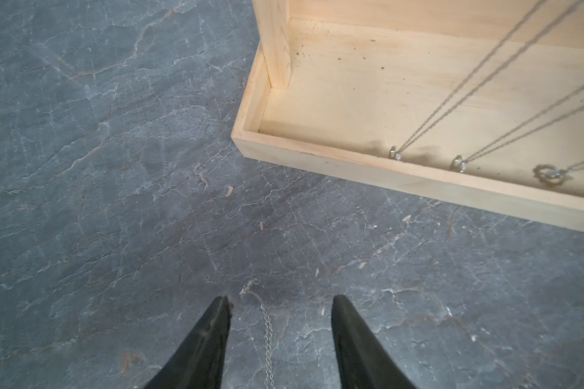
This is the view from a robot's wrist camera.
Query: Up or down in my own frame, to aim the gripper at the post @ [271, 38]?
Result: up
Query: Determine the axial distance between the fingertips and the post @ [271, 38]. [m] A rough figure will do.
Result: around 0.12 m
